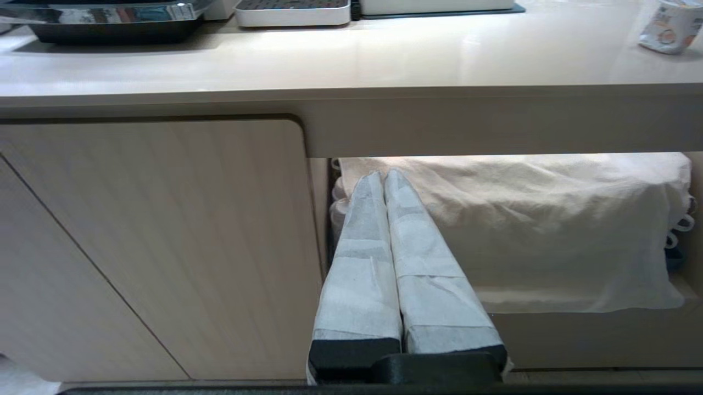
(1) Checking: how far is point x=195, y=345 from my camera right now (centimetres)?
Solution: 85.6
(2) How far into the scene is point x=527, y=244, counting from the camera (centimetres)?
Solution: 75.1
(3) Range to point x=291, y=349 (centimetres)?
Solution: 87.6
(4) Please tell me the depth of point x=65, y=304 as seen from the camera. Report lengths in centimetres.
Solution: 72.7
